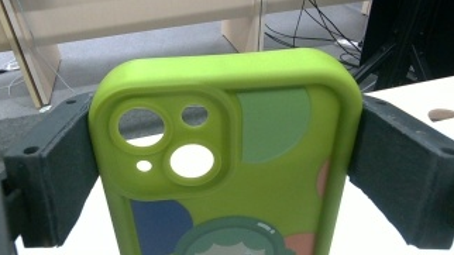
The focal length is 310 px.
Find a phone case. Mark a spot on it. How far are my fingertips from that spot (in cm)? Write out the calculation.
Where the fingertips would meet: pixel (221, 108), depth ≈ 11.4 cm
Phone case: pixel (223, 188), depth ≈ 9.3 cm
Ahead = object depth − fingertip depth = 9.3 − 11.4 = -2.1 cm
Right of the fingertips ≈ -0.1 cm
Down from the fingertips ≈ 2.3 cm
Straight-line distance = √(ahead² + right² + down²) = √((-2.1)² + (-0.1)² + 2.3²) = 3.1 cm
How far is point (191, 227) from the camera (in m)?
0.098
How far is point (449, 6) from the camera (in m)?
1.152
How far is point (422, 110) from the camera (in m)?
0.412
